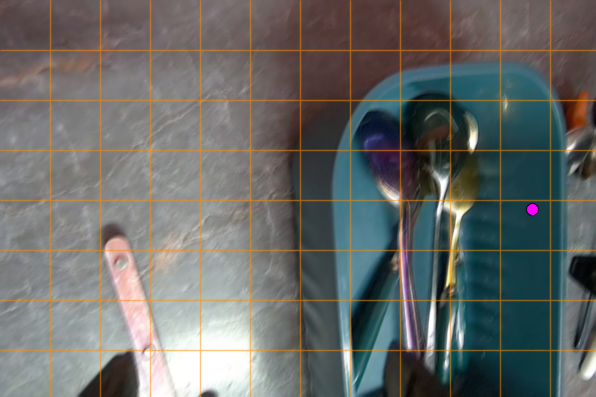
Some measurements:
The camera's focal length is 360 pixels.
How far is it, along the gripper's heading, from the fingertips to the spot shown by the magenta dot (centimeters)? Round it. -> Roughly 13 cm.
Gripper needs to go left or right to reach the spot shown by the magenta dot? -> Confirmed: right.
